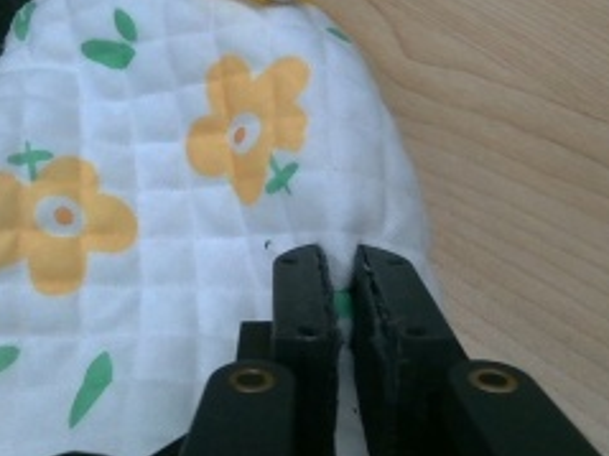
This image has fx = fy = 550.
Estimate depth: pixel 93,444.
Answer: 9.6 centimeters, roughly.
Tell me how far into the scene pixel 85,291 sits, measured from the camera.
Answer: About 11.9 centimeters.
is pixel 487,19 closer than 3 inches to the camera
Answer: No
